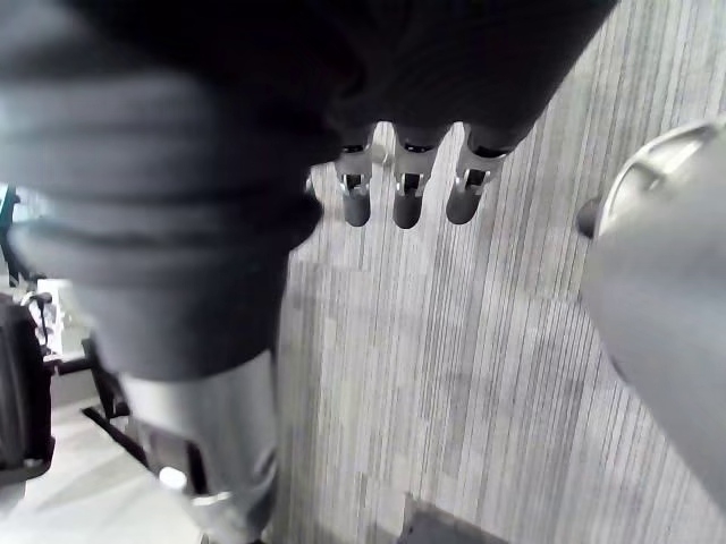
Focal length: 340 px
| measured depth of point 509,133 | 97 millimeters. |
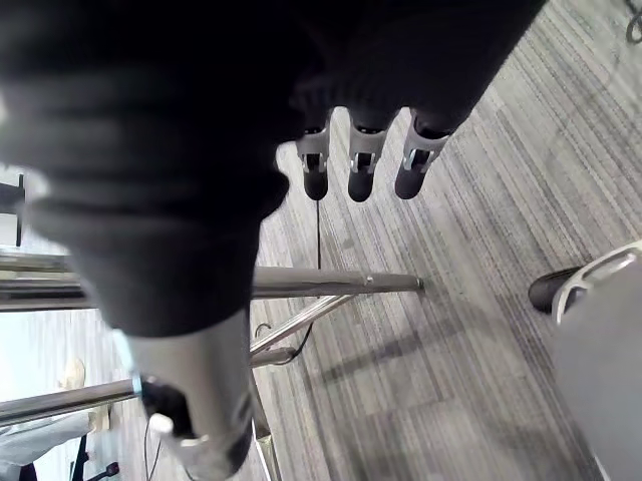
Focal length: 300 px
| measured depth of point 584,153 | 490 millimeters. |
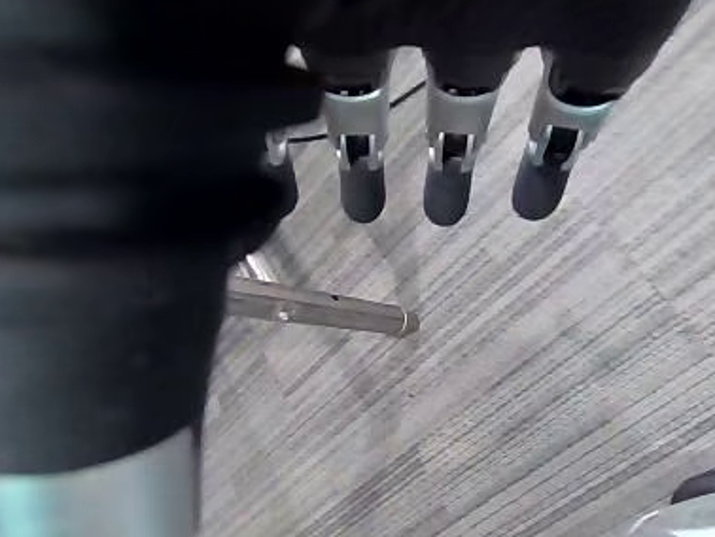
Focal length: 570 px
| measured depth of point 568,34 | 82 millimeters. |
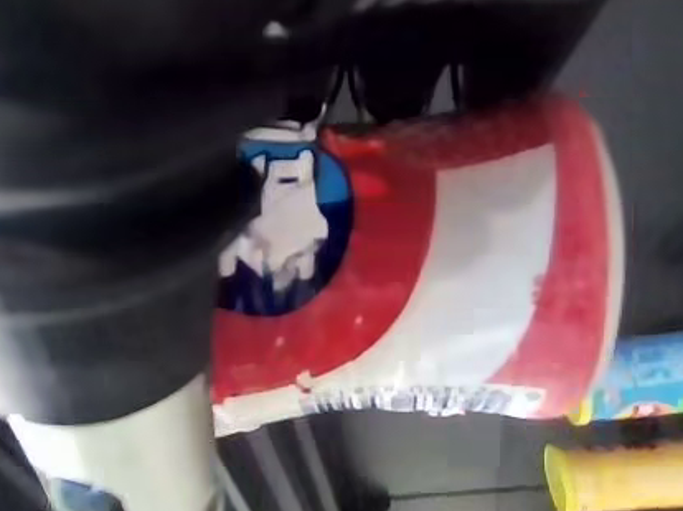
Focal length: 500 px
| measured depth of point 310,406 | 89 millimeters. |
